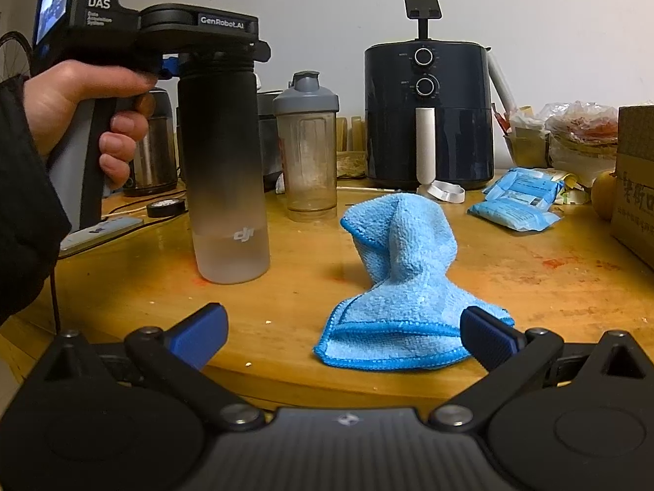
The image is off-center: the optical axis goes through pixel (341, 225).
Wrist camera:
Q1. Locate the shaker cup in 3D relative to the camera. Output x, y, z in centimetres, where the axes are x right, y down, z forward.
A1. (-5.3, -9.4, 48.7)

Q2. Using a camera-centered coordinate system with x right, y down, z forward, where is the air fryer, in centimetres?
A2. (13.9, -17.4, 58.5)

